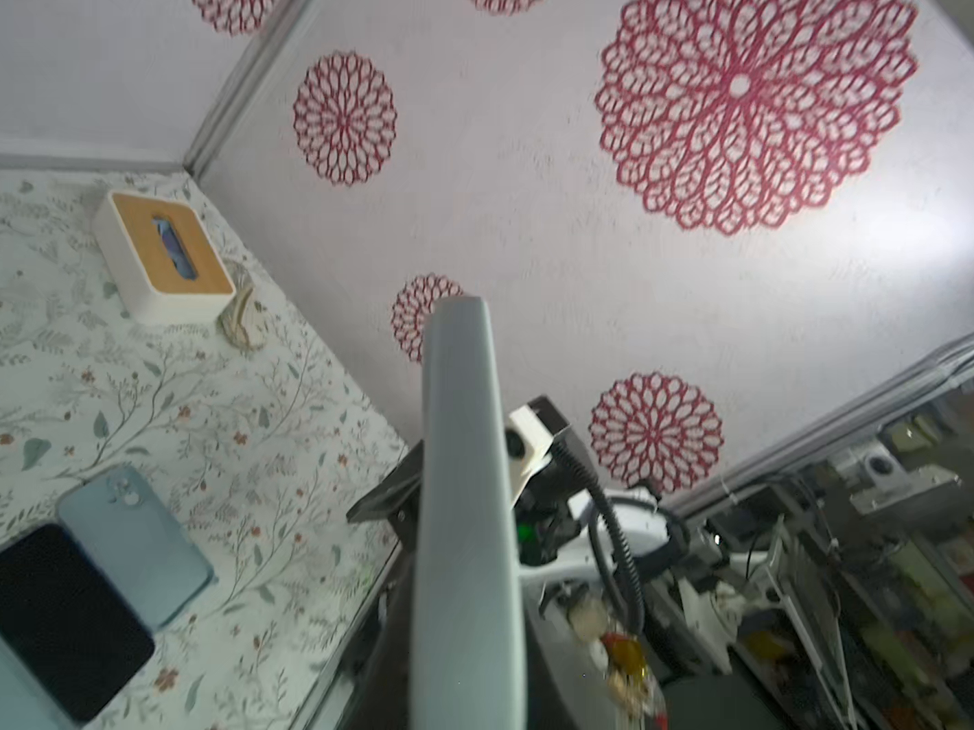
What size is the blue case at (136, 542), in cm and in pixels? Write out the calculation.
True span ≈ 14.9 cm
Opposite edges: (87, 482), (186, 604)
Span in pixels = sqrt((186 - 87)^2 + (604 - 482)^2) = 157 px
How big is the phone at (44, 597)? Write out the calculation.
True span ≈ 14.7 cm
Opposite edges: (3, 549), (122, 687)
Span in pixels = sqrt((122 - 3)^2 + (687 - 549)^2) = 182 px
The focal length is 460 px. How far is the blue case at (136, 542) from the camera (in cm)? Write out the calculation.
Depth = focal length * true span / span in pixels = 460 * 14.9 / 157 = 43.7 cm
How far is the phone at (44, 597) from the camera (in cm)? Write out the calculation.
Depth = focal length * true span / span in pixels = 460 * 14.7 / 182 = 37.2 cm
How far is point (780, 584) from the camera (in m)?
0.665
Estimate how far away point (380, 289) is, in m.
0.884
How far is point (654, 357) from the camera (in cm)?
76.0
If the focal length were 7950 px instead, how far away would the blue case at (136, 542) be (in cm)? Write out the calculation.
Depth = focal length * true span / span in pixels = 7950 * 14.9 / 157 = 754.5 cm
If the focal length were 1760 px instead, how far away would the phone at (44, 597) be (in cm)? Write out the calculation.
Depth = focal length * true span / span in pixels = 1760 * 14.7 / 182 = 142.2 cm
